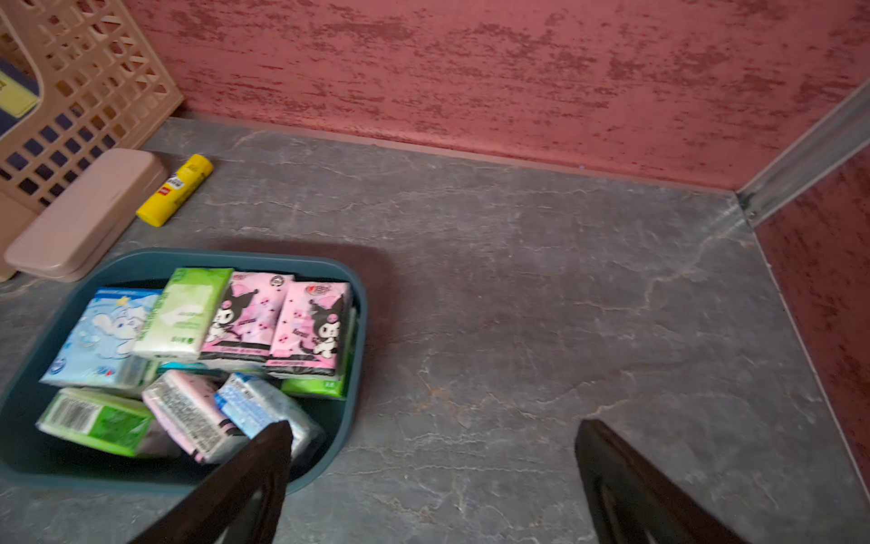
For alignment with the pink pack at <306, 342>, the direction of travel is left.
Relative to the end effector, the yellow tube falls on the left.
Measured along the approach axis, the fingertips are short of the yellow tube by 0.28 metres.
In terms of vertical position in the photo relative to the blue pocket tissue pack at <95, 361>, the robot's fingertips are further down.
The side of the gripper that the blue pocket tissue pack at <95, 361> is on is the left.
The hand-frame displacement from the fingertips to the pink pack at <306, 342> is 0.10 metres to the left, 0.07 metres down and 0.13 metres forward.
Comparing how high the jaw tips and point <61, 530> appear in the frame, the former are higher.
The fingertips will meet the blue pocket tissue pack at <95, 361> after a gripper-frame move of 0.25 metres to the left, 0.07 metres down and 0.11 metres forward.
